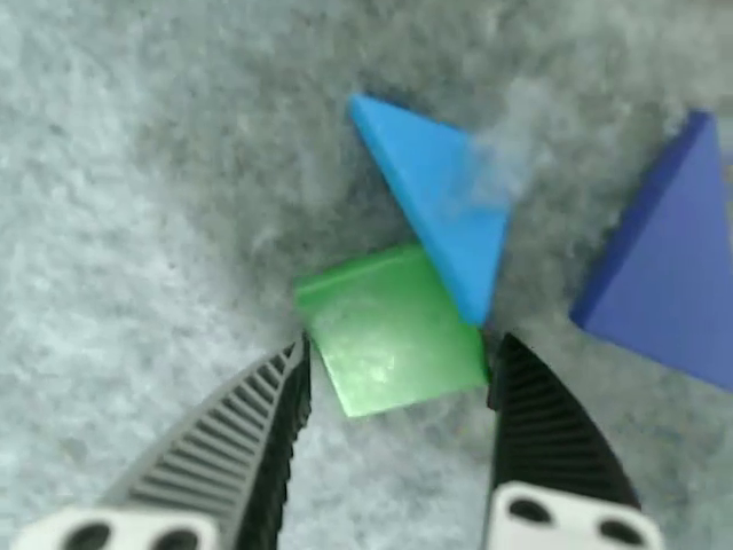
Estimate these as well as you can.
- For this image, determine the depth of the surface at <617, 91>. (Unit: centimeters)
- approx. 10.0 centimeters
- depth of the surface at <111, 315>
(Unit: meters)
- approx. 0.117 meters
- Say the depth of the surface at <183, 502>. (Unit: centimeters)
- approx. 7.7 centimeters
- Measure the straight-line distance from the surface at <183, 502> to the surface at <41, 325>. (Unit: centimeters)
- approx. 6.5 centimeters
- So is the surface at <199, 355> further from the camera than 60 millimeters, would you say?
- yes
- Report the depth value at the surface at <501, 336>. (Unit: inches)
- approx. 4.8 inches
